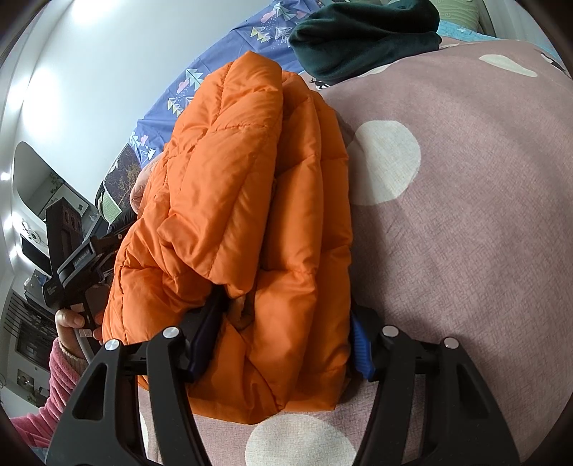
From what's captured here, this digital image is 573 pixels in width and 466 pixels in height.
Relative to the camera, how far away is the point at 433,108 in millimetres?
113

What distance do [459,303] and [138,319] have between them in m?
0.15

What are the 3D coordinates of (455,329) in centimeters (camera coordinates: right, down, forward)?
(7.5, 4.1, 6.8)

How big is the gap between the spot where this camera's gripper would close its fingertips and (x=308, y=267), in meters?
0.05

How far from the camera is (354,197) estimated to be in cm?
13.7

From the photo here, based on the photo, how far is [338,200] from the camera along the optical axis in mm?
111

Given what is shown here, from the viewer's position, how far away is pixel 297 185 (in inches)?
3.74

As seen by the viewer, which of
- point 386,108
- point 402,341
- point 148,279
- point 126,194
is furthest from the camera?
point 126,194

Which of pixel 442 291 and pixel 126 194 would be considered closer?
pixel 442 291

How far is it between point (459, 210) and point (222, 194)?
0.12m

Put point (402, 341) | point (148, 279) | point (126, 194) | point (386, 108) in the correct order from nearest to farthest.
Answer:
1. point (402, 341)
2. point (148, 279)
3. point (386, 108)
4. point (126, 194)

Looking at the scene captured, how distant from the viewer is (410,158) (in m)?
0.12

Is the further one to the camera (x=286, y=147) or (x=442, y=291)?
(x=286, y=147)

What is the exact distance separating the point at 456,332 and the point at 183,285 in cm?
12.2

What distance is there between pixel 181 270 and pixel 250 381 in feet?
0.18

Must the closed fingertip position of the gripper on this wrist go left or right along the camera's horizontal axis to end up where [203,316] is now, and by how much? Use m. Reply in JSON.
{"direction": "left", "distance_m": 0.035}

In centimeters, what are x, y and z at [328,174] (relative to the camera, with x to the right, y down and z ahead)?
(2.4, -3.3, 11.5)

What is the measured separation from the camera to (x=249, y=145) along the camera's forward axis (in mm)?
87

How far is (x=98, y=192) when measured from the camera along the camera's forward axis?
4.241ft

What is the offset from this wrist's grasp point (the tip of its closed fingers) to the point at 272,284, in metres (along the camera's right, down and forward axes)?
(-0.006, -0.017, -0.042)

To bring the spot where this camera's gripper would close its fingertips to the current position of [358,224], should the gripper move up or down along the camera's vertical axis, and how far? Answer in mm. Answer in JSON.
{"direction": "up", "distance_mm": 43}

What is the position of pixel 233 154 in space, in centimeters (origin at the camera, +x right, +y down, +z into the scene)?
(-2.1, -3.4, 8.6)

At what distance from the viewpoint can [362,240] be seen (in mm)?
121

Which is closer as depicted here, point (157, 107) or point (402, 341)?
point (402, 341)

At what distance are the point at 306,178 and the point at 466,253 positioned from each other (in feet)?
0.28

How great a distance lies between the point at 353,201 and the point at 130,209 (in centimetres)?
62.4

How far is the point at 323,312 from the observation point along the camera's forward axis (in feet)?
0.29
